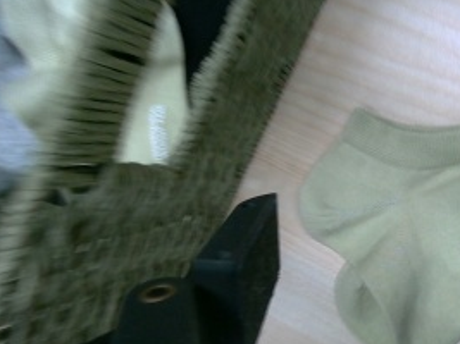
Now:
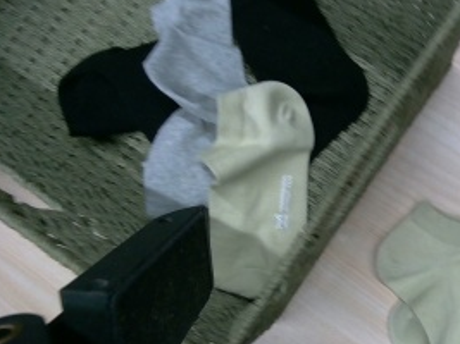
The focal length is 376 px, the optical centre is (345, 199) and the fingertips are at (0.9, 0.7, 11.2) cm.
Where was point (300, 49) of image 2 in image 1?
out of view
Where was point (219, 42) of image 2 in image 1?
out of view
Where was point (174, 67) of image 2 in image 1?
out of view
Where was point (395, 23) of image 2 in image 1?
out of view
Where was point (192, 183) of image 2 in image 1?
[10, 137]
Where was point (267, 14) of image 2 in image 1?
out of view
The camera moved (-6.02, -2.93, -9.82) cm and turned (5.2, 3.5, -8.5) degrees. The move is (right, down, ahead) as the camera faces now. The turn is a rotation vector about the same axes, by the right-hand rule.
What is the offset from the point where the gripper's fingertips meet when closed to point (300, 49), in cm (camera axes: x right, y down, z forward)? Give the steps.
Same point in image 1: out of view, so can't triangulate
Depth ≈ 30.1 cm
Right of the camera = (x - centre x) × depth / focal length = (300 - 345) × 30.1 / 376 = -3.6 cm
Down from the camera = (y - centre y) × depth / focal length = (49 - 199) × 30.1 / 376 = -12.0 cm
Offset = (right, down, depth) - fingertips = (-3.6, -12.0, 30.1) - (0.9, 0.7, 11.2) = (-4.5, -12.7, 18.9) cm
Between the fingers? no
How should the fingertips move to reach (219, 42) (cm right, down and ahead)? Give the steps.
Same point in image 1: out of view, so can't triangulate
Depth ≈ 30.5 cm
Right of the camera ≈ -10.3 cm
Down from the camera ≈ -12.9 cm
Offset = (right, down, depth) - fingertips = (-10.3, -12.9, 30.5) - (0.9, 0.7, 11.2) = (-11.2, -13.6, 19.3) cm
Between the fingers? no
